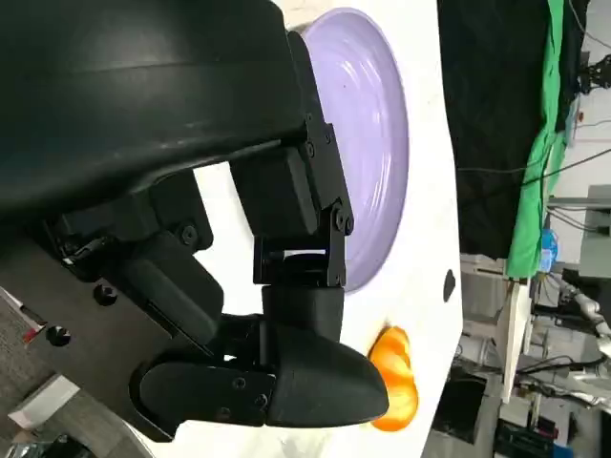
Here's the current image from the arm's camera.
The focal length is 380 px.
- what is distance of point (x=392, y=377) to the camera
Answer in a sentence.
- I'd estimate 387 millimeters.
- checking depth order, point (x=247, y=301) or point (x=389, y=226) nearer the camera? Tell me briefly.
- Point (x=247, y=301), it seems.
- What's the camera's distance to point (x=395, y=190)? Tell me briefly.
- About 365 millimeters from the camera.
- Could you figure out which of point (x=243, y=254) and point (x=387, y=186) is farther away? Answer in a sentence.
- Point (x=387, y=186) sits farther back.
